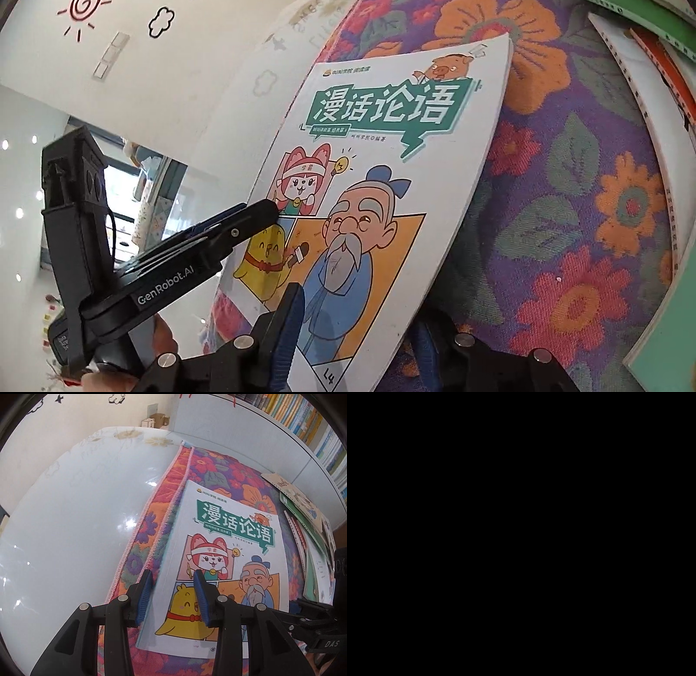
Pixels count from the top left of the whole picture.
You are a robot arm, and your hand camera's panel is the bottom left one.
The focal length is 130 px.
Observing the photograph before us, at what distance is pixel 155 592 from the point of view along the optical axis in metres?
0.117

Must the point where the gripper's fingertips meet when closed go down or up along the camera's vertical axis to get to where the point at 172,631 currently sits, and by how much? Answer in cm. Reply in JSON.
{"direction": "down", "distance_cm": 5.0}

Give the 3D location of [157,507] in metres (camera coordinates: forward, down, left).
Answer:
(0.170, -0.041, 0.019)

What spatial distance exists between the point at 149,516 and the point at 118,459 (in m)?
0.173

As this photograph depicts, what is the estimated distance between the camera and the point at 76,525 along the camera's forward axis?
0.147m

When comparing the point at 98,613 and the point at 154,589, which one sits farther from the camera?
the point at 154,589

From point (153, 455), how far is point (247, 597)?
0.976ft

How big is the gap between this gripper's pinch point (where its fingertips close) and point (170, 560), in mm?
13

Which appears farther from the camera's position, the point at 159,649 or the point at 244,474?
the point at 244,474

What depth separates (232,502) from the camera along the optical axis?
18.5cm

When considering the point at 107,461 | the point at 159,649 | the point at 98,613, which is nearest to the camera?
the point at 98,613

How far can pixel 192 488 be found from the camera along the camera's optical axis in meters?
0.181

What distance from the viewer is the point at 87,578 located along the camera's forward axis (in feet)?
0.395

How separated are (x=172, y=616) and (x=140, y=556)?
69mm

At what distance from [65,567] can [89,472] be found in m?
0.188

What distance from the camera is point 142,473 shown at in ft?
0.678

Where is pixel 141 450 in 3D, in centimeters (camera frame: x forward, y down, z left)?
(25.1, -20.1, 6.9)

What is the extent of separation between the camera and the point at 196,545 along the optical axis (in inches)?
5.61

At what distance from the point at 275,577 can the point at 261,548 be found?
0.154ft

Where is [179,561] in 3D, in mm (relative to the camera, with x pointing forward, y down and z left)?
(133, 22, -8)

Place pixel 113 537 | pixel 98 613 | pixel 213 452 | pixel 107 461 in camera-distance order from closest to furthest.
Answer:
1. pixel 98 613
2. pixel 113 537
3. pixel 107 461
4. pixel 213 452

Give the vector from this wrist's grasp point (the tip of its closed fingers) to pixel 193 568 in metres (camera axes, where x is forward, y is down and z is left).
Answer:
(0.000, -0.005, -0.022)

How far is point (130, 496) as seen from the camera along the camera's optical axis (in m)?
0.180

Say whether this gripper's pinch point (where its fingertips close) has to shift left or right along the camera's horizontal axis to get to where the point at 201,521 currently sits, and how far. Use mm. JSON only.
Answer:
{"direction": "right", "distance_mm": 36}

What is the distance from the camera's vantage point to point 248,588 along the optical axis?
12.6cm

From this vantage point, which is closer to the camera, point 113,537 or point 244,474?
point 113,537

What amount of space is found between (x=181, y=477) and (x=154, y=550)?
12.9 cm
